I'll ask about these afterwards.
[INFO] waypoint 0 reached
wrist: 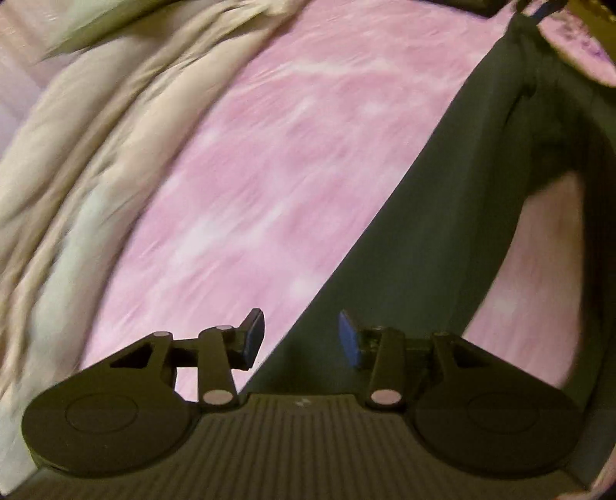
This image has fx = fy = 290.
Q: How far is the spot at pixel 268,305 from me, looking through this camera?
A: 277 millimeters
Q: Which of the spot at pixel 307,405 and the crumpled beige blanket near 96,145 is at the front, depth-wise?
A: The spot at pixel 307,405
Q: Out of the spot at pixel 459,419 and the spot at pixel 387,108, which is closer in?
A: The spot at pixel 459,419
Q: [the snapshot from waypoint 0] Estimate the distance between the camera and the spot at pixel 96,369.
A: 61 millimeters
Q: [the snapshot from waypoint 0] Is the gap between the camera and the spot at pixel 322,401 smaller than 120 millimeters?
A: Yes
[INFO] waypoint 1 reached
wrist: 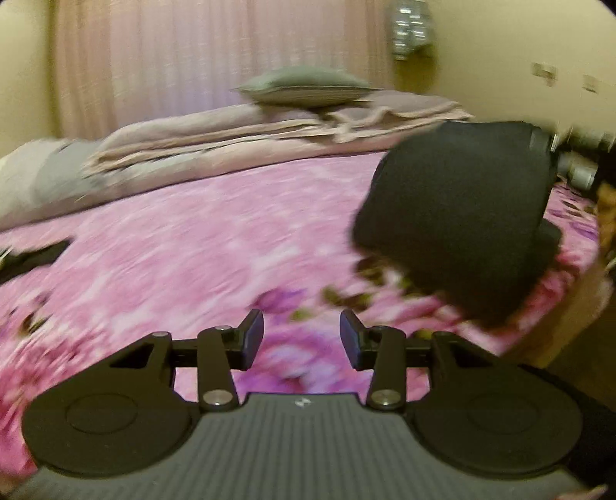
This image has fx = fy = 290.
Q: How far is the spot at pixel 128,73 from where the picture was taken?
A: 1344 millimeters
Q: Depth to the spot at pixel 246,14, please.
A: 1403 millimeters
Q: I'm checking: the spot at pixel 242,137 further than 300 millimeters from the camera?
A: Yes
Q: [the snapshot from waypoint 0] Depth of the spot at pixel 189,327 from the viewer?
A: 296 millimeters
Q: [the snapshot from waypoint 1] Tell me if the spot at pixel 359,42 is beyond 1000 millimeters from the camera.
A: Yes
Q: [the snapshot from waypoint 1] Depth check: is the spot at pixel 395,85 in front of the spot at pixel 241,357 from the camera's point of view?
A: No
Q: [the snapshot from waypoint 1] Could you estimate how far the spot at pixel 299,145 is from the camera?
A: 818 millimeters
